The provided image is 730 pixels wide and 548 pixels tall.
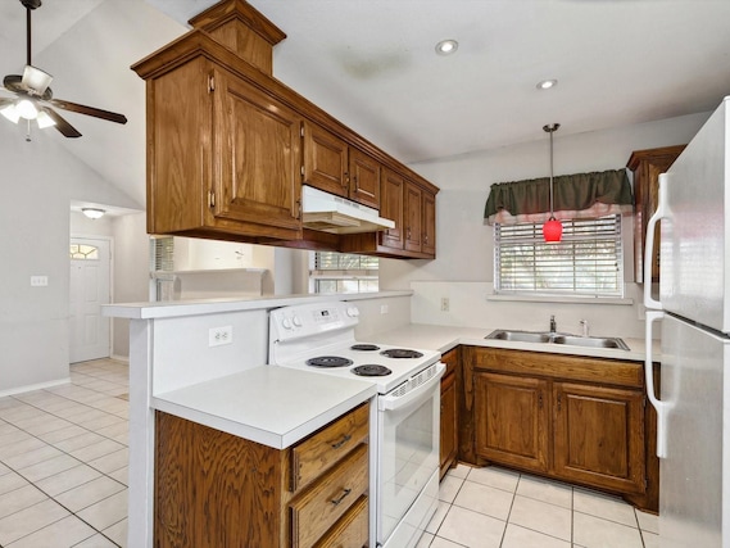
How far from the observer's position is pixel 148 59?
4.93 ft

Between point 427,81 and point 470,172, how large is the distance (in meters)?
1.34

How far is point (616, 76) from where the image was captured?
2.16 m

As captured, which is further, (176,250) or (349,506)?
(176,250)

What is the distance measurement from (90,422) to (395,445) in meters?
3.18

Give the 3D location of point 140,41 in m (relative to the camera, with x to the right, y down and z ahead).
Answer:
(-1.81, -1.87, 2.81)

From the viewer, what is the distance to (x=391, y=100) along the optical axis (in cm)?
240

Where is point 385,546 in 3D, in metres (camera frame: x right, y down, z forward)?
(0.08, 1.10, 1.46)

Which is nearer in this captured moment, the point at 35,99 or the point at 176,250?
the point at 35,99

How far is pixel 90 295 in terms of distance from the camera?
5.56 meters

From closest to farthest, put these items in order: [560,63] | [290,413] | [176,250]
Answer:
1. [290,413]
2. [560,63]
3. [176,250]

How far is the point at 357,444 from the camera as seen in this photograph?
138cm

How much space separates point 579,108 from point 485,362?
1.86 meters

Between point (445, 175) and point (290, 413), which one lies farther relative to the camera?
point (445, 175)

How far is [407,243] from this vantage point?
2984mm

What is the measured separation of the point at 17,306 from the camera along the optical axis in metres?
3.91

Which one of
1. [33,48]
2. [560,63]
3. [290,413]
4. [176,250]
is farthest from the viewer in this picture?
[176,250]

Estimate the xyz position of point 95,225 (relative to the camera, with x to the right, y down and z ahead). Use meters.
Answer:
(-4.37, -0.79, 5.61)

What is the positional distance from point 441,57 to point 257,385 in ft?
6.18

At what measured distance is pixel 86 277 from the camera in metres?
5.51

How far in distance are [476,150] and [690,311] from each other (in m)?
2.51

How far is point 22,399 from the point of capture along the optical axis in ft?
12.3

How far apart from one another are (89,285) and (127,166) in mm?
2337
